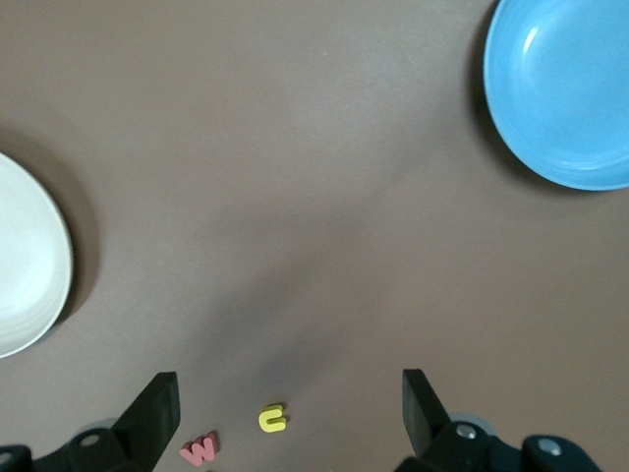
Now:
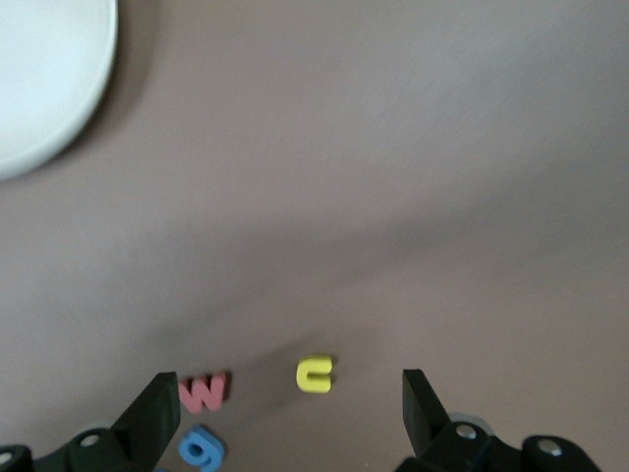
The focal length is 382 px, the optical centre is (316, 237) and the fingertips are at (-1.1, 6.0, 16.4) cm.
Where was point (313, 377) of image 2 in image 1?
[271, 421]
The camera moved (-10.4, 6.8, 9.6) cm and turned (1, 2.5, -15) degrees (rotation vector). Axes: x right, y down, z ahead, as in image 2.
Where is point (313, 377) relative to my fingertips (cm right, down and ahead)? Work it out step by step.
In image 1: (271, 421)
Lens distortion: small
Without the rotation = (271, 421) rotated by (-1, -2.5, 15) degrees = (206, 410)
Parallax in x = 206 - 313 = -107 px
Pixels from centre = 206 - 316 = -110 px
Depth = (focal length · move right - pixels from centre · move ahead) / parallax = (382 · (-10.4) - (-110) · 9.6) / (-107) = (-3972.8 - (-1056)) / (-107) = -2916.8 / (-107) = 27.3 cm
Right of the camera = (x - centre x) · depth / focal length = (313 - 316) · 27.3 / 382 = -0.2 cm
Down from the camera = (y - centre y) · depth / focal length = (377 - 237) · 27.3 / 382 = 10.0 cm
Offset = (right, down, depth) - fingertips = (-0.2, 10.0, 27.3) - (-1.1, 6.0, 16.4) = (0.9, 4.0, 10.9) cm
Between the fingers? no
